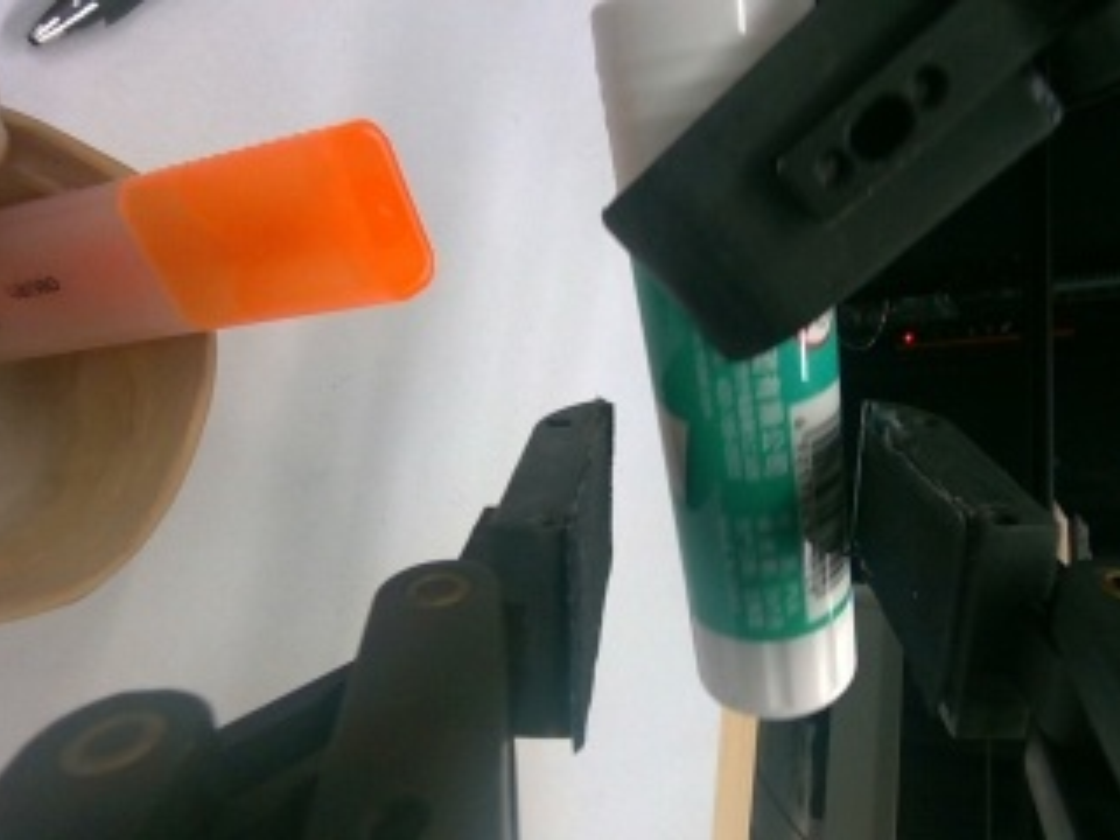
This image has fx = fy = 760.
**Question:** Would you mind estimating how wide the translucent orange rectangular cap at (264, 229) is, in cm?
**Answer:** roughly 2.3 centimeters

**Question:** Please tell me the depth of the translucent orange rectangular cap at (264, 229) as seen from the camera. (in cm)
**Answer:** Looks like 10.1 centimeters.

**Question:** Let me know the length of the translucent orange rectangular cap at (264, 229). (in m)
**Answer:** I'd put the translucent orange rectangular cap at (264, 229) at 0.039 meters.

